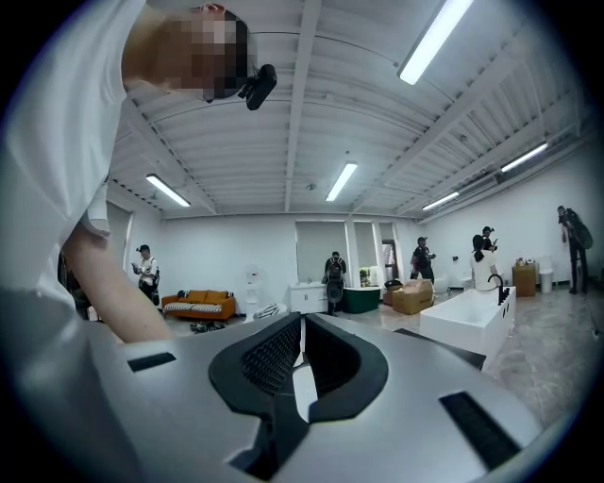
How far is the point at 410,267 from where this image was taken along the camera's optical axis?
396.2 centimetres

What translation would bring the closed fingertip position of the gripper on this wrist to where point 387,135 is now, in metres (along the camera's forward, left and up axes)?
(1.492, -1.211, 1.574)

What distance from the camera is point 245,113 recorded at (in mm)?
1268

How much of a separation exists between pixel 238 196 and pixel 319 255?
2.540 meters

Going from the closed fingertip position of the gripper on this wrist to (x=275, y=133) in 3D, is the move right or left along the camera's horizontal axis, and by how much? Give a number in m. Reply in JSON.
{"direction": "left", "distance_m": 0.372}

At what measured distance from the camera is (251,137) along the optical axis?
1.621 m

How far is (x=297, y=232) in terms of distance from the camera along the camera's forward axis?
3.826m

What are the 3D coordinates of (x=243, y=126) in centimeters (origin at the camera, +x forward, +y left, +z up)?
(144.2, 75.5, 144.5)

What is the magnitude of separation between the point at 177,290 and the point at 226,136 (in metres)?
3.917

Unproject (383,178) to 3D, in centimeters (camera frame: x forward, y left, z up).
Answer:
(252.3, -161.1, 125.5)

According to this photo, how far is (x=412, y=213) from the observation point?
4.112m

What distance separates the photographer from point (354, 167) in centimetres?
187.8

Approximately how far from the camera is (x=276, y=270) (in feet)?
11.469

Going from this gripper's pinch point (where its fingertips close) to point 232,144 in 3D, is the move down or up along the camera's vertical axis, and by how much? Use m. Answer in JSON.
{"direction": "up", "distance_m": 1.432}

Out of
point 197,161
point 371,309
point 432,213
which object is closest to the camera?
point 197,161

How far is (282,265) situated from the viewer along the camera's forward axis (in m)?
3.543

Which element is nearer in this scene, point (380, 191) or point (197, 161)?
point (197, 161)

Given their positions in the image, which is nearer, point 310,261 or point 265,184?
point 265,184

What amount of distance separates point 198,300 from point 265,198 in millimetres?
2991

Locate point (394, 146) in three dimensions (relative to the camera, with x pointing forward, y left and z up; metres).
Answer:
(1.786, -1.444, 1.494)

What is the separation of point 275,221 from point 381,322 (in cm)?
339.4

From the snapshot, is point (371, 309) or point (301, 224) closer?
point (371, 309)

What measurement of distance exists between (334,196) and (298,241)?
5.132ft

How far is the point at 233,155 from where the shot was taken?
1.893 m

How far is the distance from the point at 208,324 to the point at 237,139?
313.4cm

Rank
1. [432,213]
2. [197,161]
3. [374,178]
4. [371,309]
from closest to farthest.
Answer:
1. [197,161]
2. [374,178]
3. [371,309]
4. [432,213]

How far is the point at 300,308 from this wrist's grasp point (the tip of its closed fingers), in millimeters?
3271
